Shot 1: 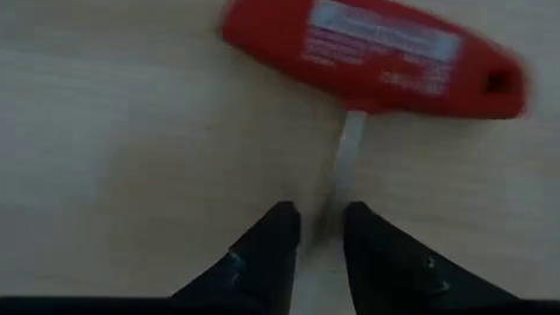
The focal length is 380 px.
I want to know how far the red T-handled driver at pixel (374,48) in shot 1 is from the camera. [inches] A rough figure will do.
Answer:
about 3 inches
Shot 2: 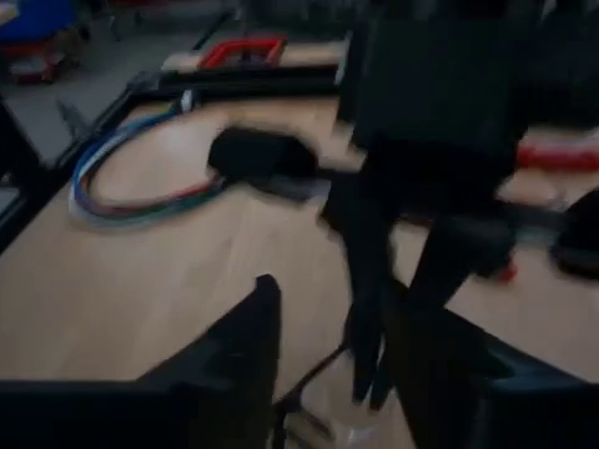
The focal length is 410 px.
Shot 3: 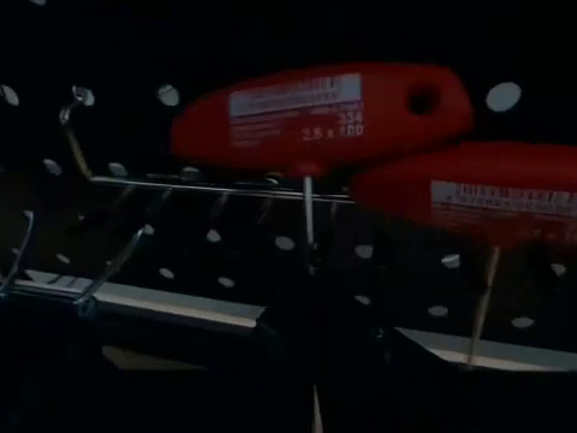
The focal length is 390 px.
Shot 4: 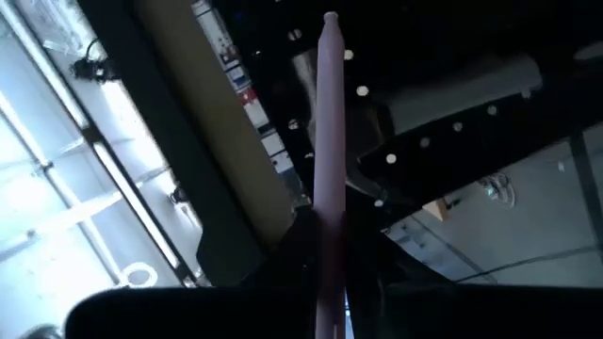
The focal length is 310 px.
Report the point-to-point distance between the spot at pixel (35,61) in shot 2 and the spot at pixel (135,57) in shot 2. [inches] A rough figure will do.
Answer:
about 26 inches
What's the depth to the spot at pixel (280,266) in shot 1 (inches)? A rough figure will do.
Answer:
about 3 inches
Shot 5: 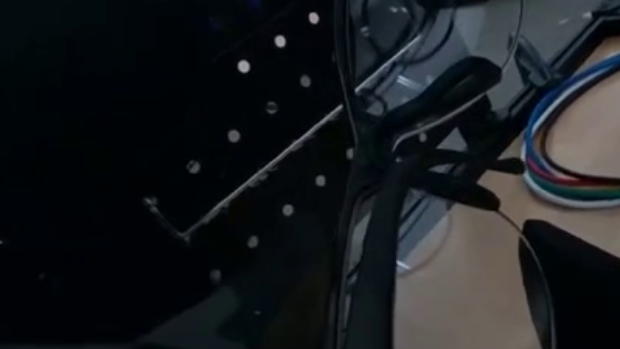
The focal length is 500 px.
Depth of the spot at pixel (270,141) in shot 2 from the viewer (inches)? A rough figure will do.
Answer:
about 7 inches
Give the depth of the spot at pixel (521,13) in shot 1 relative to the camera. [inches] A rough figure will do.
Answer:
about 4 inches
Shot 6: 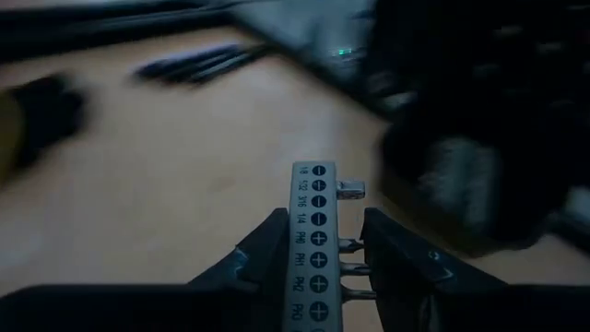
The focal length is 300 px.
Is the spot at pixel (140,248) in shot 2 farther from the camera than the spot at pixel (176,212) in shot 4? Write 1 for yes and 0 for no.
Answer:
0
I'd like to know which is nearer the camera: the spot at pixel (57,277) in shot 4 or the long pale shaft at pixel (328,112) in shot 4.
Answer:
the long pale shaft at pixel (328,112) in shot 4
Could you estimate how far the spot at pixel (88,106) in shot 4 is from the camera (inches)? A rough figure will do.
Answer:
about 120 inches
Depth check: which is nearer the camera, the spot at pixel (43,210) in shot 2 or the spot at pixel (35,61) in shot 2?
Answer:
the spot at pixel (43,210) in shot 2
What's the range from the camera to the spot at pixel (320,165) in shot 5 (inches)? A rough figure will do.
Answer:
about 14 inches
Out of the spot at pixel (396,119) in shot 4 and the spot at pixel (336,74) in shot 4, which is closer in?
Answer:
the spot at pixel (336,74) in shot 4
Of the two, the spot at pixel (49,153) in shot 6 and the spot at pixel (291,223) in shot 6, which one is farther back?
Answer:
the spot at pixel (49,153) in shot 6
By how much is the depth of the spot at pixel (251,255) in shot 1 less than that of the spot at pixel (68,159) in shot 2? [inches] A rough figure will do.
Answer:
14 inches
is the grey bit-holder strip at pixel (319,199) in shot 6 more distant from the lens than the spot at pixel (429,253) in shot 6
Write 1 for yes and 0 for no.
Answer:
1
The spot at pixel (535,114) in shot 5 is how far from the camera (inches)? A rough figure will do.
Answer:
about 16 inches
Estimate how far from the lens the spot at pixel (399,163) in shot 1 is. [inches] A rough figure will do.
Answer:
about 4 inches
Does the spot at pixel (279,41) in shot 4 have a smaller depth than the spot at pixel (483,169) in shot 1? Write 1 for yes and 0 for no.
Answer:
0
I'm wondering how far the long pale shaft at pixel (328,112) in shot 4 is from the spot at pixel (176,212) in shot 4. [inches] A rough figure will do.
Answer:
about 141 inches
